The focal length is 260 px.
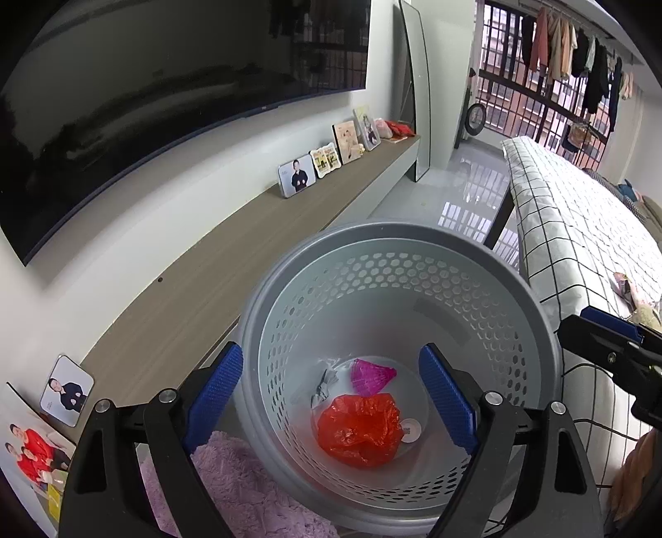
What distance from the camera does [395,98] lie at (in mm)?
1559

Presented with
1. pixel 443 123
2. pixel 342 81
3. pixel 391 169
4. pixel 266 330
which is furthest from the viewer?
pixel 443 123

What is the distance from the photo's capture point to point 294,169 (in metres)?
0.845

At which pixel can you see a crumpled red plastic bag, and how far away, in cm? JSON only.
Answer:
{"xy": [360, 431], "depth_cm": 26.3}

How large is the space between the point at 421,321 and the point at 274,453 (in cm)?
25.9

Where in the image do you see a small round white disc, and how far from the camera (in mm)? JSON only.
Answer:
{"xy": [410, 431], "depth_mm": 322}

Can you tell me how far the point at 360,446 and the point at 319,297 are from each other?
18.6 cm

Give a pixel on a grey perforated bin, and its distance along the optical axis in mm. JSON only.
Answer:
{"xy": [393, 230], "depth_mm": 243}

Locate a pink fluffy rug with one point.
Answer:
(248,488)

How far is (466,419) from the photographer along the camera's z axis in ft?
0.205

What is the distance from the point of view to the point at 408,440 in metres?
0.311

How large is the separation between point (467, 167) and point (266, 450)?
9.188ft

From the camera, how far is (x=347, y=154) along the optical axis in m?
1.071

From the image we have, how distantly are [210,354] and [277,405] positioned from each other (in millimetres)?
378

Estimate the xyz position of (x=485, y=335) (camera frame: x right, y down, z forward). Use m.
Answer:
(0.173, 0.066, 0.242)

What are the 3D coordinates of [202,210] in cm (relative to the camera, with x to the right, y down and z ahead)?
(-39.0, -20.3, 68.2)

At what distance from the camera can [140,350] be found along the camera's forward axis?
0.463 meters

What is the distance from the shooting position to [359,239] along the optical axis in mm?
241

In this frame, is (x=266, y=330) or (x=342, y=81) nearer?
(x=266, y=330)

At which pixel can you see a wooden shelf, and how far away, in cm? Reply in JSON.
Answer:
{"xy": [207, 269], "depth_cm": 63.4}

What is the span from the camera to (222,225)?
76.3 cm

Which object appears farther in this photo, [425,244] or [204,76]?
[204,76]
